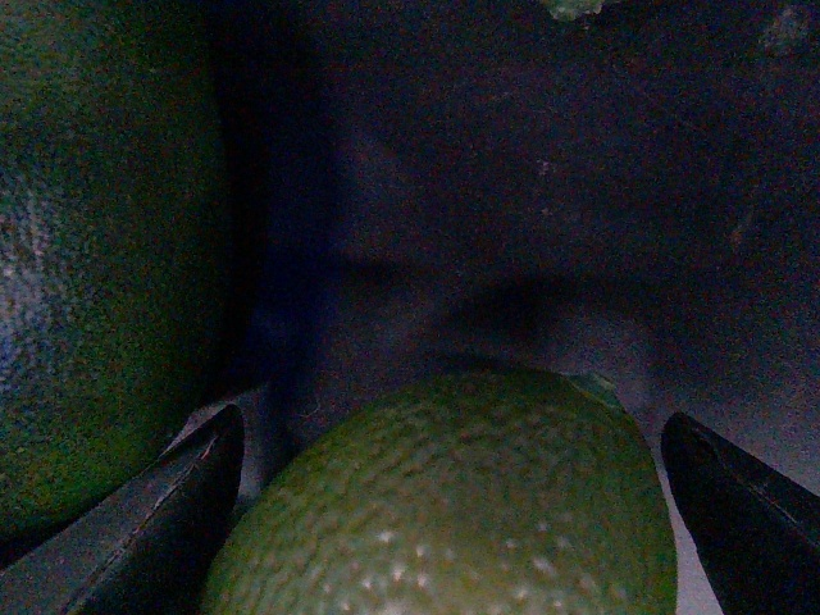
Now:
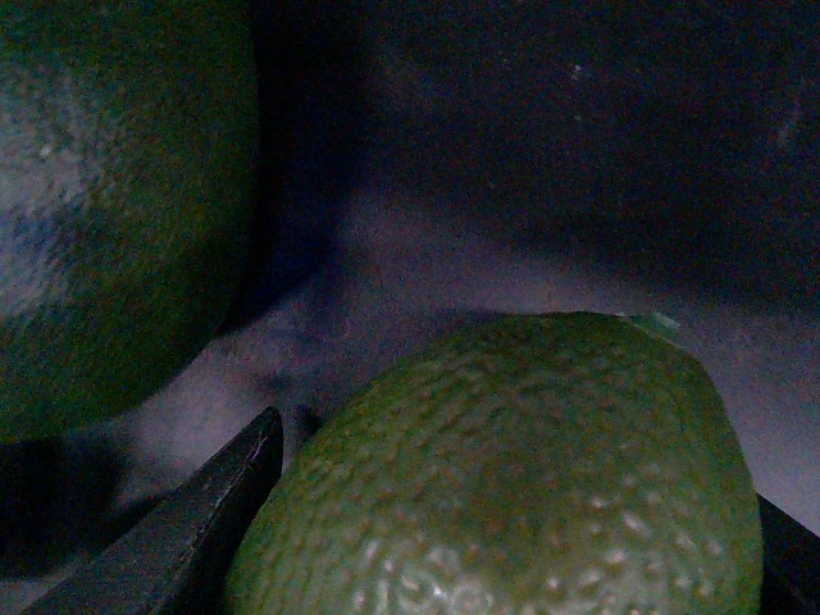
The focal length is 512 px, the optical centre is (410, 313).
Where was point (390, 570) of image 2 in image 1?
moved
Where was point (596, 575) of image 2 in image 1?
moved
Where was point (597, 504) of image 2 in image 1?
moved
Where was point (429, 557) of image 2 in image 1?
moved
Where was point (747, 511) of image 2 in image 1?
on the gripper
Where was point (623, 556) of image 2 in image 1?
moved
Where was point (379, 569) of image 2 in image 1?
moved
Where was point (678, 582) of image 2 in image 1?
on the gripper
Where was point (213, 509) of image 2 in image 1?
on the gripper
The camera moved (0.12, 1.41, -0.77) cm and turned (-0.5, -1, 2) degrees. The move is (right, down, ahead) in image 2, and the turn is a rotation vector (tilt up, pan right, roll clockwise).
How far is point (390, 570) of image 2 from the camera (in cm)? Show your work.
Same point in image 1: it moved, so can't triangulate
Depth ≈ 5.2 cm
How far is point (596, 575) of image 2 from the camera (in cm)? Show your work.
Same point in image 1: it moved, so can't triangulate
Depth ≈ 5.0 cm
